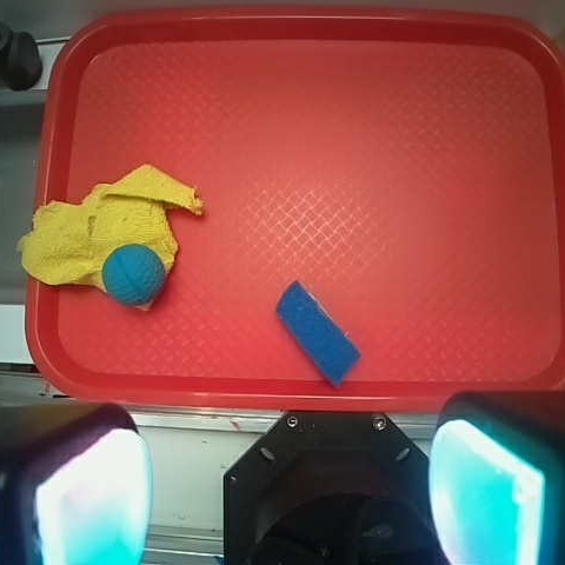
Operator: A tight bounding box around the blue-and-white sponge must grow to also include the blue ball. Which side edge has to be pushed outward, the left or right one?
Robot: left
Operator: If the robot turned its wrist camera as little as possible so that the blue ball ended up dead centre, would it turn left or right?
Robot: left
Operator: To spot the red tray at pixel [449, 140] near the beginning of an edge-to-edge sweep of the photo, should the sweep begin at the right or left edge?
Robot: right
